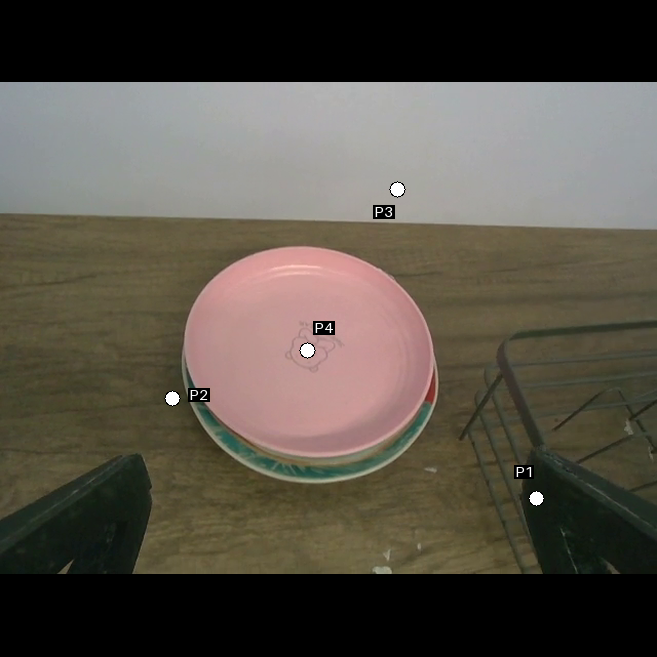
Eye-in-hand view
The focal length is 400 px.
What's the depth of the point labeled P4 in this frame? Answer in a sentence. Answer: Relative to the camera, the point labeled P4 sits at a depth of 0.342 m.
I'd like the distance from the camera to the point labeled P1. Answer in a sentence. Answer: The camera is separated from the point labeled P1 by 0.088 m.
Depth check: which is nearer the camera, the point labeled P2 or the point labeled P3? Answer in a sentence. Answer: Between the point labeled P2 and the point labeled P3, the lens is nearest to the point labeled P2.
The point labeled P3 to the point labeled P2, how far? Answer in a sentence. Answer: Measured point to point, the point labeled P3 and the point labeled P2 are 0.333 m apart.
